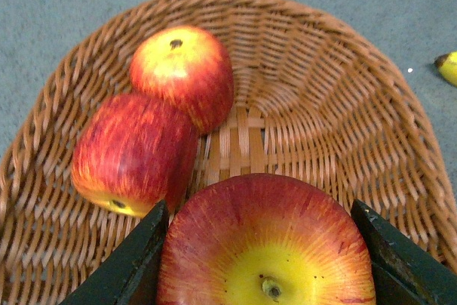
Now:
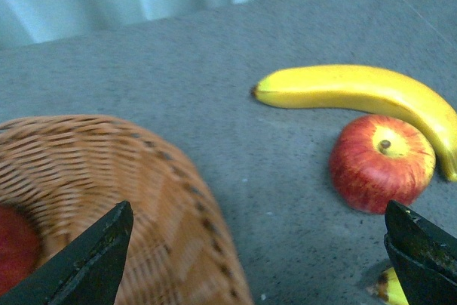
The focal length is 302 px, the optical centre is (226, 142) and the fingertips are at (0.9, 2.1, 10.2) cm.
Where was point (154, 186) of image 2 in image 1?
[352, 96]
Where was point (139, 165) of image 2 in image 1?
[343, 71]
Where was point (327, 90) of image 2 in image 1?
out of view
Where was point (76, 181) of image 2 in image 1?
[263, 68]
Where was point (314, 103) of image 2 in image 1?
out of view
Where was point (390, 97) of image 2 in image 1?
out of view
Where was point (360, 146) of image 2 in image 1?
out of view
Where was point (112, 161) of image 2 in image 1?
[314, 59]
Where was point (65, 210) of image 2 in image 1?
[246, 88]
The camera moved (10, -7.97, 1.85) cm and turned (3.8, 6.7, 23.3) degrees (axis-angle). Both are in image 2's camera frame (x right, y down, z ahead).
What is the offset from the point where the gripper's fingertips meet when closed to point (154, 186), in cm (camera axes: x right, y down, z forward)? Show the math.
Match in image 1: (352, 96)
Lens distortion: small
Corrected for the turn = (352, 96) rotated by (-3.8, -6.7, -23.3) degrees = (289, 80)
Shift in x = 289 - 154 = 135 px
Pixels from centre = 289 - 226 = 63 px
Depth = (focal length · move right - pixels from centre · move ahead) / shift = (302 · 10 - 63 · 1.85) / 135 = (3020 - 116.55) / 135 = 2903.45 / 135 = 21.5 cm
Right of the camera = (x - centre x) · depth / focal length = (154 - 226) · 21.5 / 302 = -5.1 cm
Down from the camera = (y - centre y) · depth / focal length = (186 - 142) · 21.5 / 302 = 3.1 cm
From the fingertips = (right, down, depth) - fingertips = (-5.1, 3.1, 21.5) - (0.9, 2.1, 10.2) = (-6.0, 1.0, 11.3) cm
Is that point where the fingertips would close? no
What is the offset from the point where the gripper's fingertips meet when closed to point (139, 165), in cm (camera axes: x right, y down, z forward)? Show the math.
Match in image 1: (343, 71)
Lens distortion: small
Corrected for the turn = (343, 71) rotated by (-3.8, -6.7, -23.3) degrees = (272, 62)
Shift in x = 272 - 139 = 133 px
Pixels from centre = 272 - 226 = 46 px
Depth = (focal length · move right - pixels from centre · move ahead) / shift = (302 · 10 - 46 · 1.85) / 133 = (3020 - 85.1) / 133 = 2934.9 / 133 = 22.1 cm
Right of the camera = (x - centre x) · depth / focal length = (139 - 226) · 22.1 / 302 = -6.4 cm
Down from the camera = (y - centre y) · depth / focal length = (165 - 142) · 22.1 / 302 = 1.7 cm
From the fingertips = (right, down, depth) - fingertips = (-6.4, 1.7, 22.1) - (0.9, 2.1, 10.2) = (-7.3, -0.4, 11.9) cm
Is that point where the fingertips would close? no
